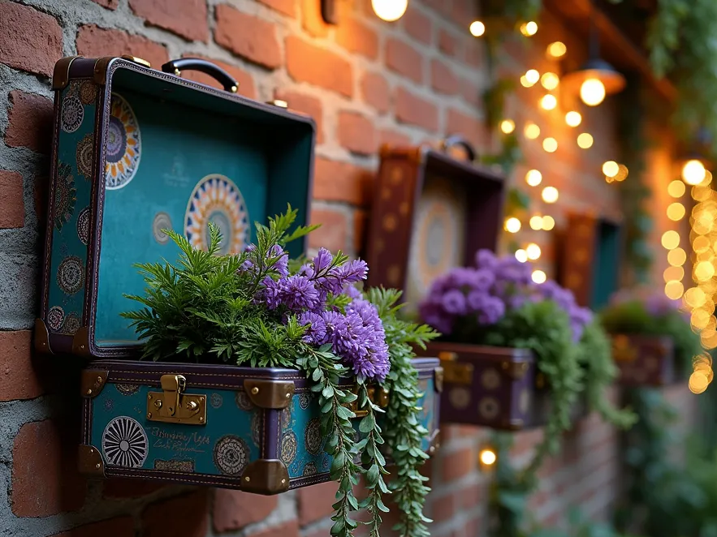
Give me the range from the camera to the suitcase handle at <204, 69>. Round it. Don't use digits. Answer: one hundred sixty-four centimetres
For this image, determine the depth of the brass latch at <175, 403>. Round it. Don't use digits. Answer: one hundred forty-five centimetres
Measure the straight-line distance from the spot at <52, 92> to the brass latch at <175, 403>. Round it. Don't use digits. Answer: forty-one centimetres
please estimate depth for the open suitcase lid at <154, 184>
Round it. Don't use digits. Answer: one hundred sixty-three centimetres
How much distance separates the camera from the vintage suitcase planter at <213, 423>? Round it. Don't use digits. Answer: one hundred forty-four centimetres
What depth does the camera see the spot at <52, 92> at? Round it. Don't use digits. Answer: one hundred fifty-three centimetres
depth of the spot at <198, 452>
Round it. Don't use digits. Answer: one hundred forty-five centimetres
